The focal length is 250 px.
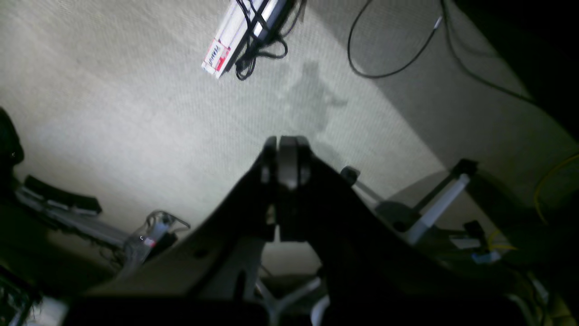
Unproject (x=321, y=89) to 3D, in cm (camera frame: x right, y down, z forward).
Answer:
(4.3, -10.0, 33.9)

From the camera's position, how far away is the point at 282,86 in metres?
0.34

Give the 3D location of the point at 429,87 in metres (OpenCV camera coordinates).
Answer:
(0.183, -0.099, 0.323)

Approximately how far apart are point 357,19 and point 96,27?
330 mm

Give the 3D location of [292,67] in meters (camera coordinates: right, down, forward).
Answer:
(0.003, -0.126, 0.324)

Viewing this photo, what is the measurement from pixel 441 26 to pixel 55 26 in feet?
1.59

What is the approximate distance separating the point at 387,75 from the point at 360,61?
1.57 inches

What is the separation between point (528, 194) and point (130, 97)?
65.1 cm

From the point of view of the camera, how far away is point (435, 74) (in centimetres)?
31.3

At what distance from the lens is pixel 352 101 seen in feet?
1.13

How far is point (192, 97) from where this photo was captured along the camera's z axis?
1.196ft

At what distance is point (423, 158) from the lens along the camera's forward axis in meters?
0.38

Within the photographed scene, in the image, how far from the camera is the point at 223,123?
0.38 meters

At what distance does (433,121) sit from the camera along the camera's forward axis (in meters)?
0.35

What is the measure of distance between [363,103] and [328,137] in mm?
71

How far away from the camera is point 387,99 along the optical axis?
0.34 meters

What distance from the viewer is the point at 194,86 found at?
1.164ft

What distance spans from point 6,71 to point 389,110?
56.8 cm
